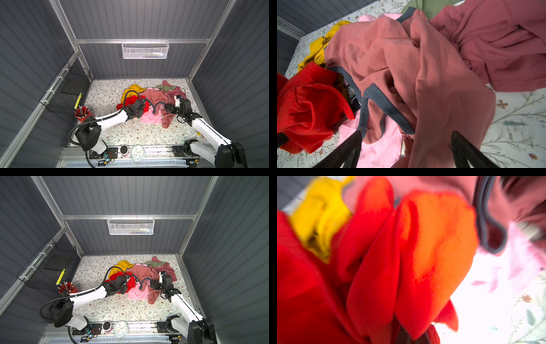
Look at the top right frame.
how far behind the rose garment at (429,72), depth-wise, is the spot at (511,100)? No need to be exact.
~30 mm.
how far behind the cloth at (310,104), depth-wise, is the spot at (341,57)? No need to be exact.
~60 mm.
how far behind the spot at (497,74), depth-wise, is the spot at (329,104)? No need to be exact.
~43 mm.
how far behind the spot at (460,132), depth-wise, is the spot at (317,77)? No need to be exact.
~77 mm.
